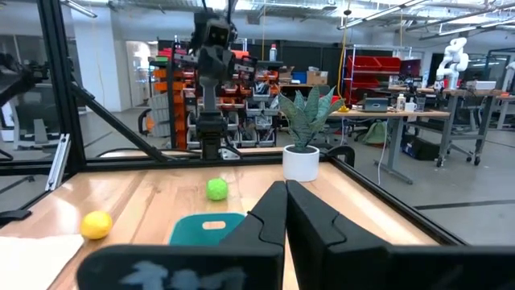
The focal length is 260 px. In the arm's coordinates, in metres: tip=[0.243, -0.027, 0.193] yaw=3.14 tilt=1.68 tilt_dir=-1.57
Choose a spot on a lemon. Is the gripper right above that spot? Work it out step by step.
Lemon: at (97, 221)
Going straight down, the gripper lands: below the picture
Offset right in the picture ≈ -0.260 m
Offset up in the picture ≈ 0.262 m
Picture right, in the arm's axes = (cos(yaw), sin(yaw)) = (cos(3.14), sin(3.14)) = (-1.000, 0.002)
Picture up, in the arm's axes = (-sin(yaw), cos(yaw)) = (-0.002, -1.000)
Move = offset right * picture right + offset up * picture up = -0.260 * (-1.000, 0.002) + 0.262 * (-0.002, -1.000) = (0.259, -0.263) m
Goal = tip + move = (0.243, -0.027) + (0.259, -0.263) = (0.502, -0.290) m
Distance to move = sqrt(0.259^2 + (-0.263)^2) = 0.369 m
Lined up (within 0.02 m)? 0.369 >= 0.02, so no
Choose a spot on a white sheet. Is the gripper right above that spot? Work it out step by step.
White sheet: at (35, 258)
Going straight down, the gripper lands: below the picture
Offset right in the picture ≈ -0.316 m
Offset up in the picture ≈ 0.204 m
Picture right, in the arm's axes = (cos(yaw), sin(yaw)) = (cos(3.14), sin(3.14)) = (-1.000, 0.002)
Picture up, in the arm's axes = (-sin(yaw), cos(yaw)) = (-0.002, -1.000)
Move = offset right * picture right + offset up * picture up = -0.316 * (-1.000, 0.002) + 0.204 * (-0.002, -1.000) = (0.316, -0.205) m
Goal = tip + move = (0.243, -0.027) + (0.316, -0.205) = (0.559, -0.232) m
Distance to move = sqrt(0.316^2 + (-0.205)^2) = 0.377 m
Lined up (within 0.02 m)? 0.377 >= 0.02, so no
